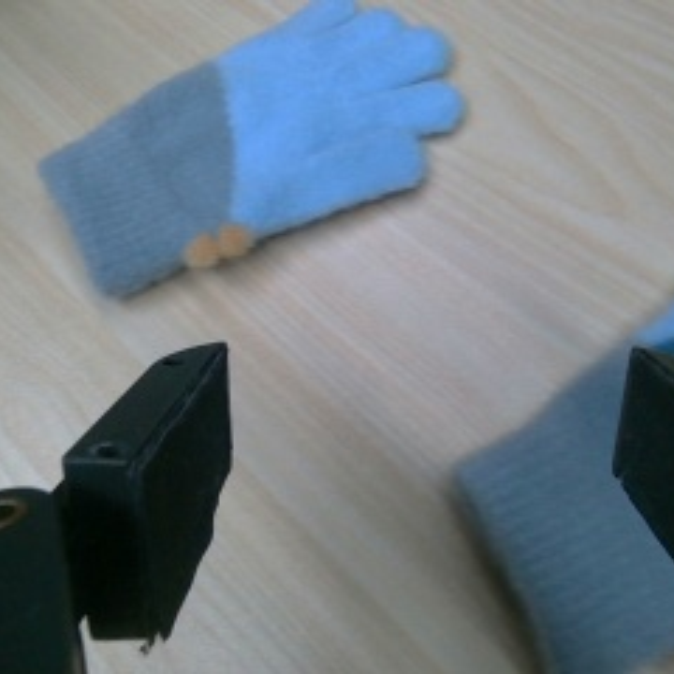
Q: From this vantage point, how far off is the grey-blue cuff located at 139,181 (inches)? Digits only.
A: 7.1
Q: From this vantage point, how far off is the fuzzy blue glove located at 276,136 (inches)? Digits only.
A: 7.4
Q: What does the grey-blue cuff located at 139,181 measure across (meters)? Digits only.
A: 0.053
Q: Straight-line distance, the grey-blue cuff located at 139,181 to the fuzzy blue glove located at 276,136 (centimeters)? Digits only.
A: 4.3
